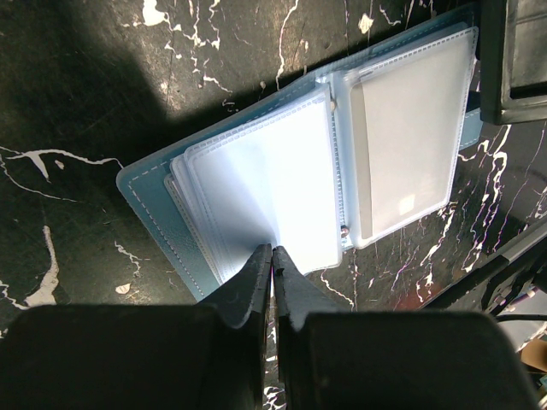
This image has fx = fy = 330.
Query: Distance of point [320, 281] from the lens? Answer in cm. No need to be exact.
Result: 20 cm
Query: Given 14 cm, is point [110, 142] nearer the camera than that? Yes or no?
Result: yes
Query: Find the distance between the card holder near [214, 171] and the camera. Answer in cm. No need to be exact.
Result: 11 cm
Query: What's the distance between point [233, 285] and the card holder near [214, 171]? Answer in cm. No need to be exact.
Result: 4 cm
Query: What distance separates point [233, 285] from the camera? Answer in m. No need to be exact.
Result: 0.09 m
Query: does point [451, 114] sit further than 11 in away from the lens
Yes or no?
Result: no
